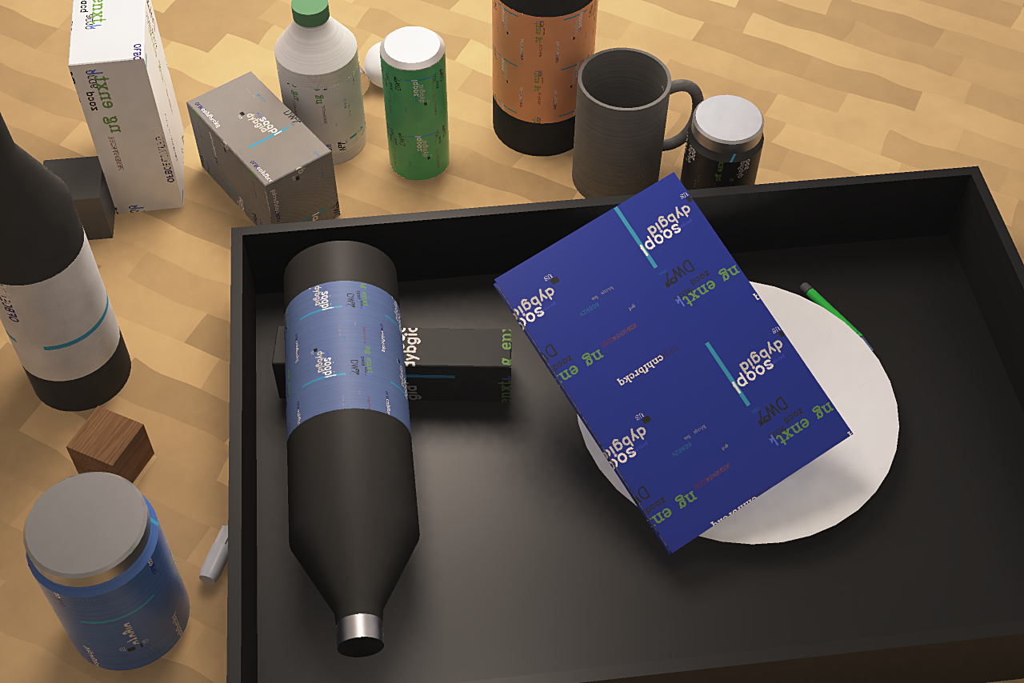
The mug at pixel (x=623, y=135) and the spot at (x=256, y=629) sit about 0.485m from each other.
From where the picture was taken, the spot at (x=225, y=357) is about 1.061m away.
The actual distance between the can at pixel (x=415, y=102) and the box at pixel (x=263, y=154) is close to 0.131m.
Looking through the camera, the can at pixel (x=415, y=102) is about 1.102m away.
